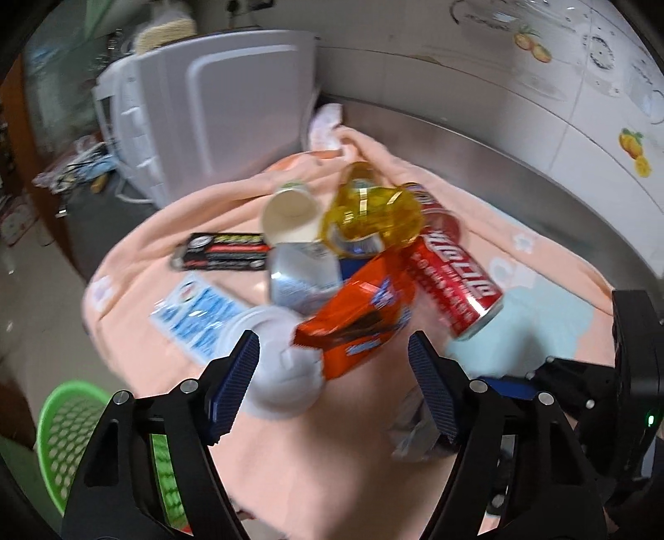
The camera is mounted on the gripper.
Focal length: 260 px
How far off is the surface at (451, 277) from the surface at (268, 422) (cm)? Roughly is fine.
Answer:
20
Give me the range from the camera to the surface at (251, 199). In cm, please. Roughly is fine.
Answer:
33
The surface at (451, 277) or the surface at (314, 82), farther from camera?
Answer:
surface at (314, 82)
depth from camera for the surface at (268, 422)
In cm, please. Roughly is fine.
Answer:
18
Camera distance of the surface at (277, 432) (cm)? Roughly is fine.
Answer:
17
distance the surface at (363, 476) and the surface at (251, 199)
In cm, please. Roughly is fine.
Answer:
34
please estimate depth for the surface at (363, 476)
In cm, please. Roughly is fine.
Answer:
15
